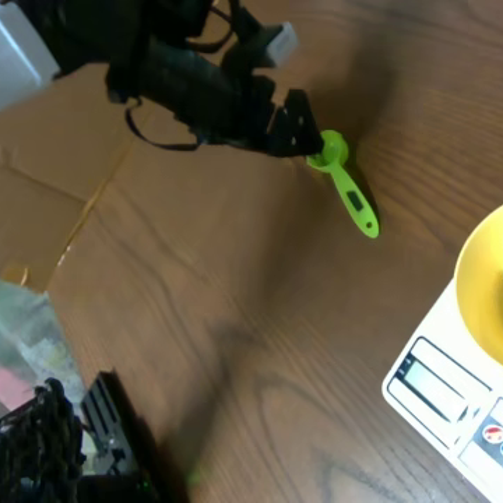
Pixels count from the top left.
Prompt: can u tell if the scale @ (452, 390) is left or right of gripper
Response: Right

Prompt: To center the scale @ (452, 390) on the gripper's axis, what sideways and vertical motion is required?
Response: Right 12.3 cm, then down 16.4 cm

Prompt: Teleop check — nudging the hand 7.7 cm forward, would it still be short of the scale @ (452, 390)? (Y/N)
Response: Y

